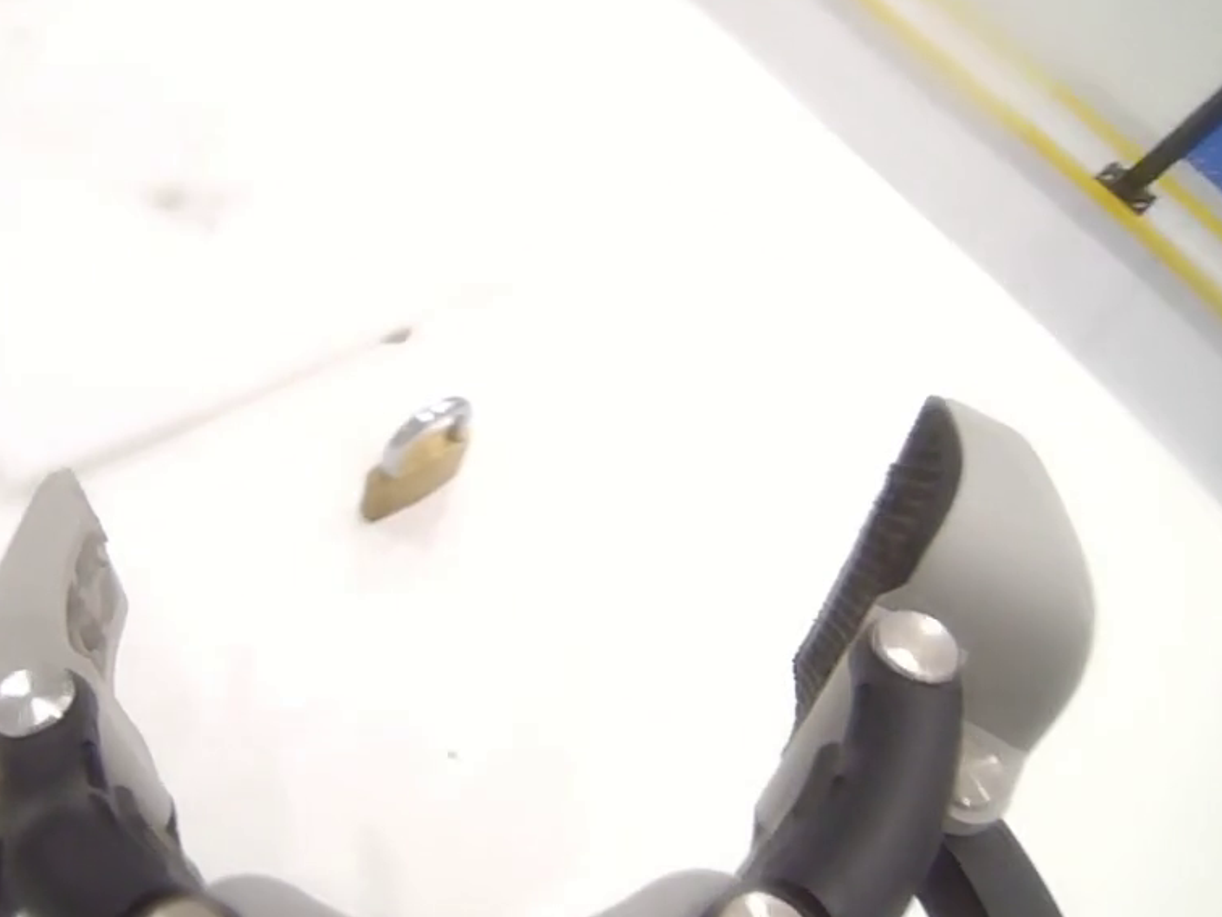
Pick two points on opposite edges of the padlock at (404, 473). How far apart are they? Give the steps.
Real size ≈ 6.1 cm
Opposite edges: (361, 517), (471, 407)
Size in the image = √((471 − 361)² + (517 − 407)²) = 156 px
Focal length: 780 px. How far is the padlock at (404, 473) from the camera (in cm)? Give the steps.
Distance from the camera = focal length × real size ÷ size in the image = 780 × 6.1 ÷ 156 = 30.5 cm
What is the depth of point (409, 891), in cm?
24.7
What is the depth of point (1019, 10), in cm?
173.9
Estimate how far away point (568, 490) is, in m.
0.33
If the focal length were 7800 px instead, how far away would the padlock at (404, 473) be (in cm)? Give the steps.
Distance from the camera = focal length × real size ÷ size in the image = 7800 × 6.1 ÷ 156 = 305.0 cm
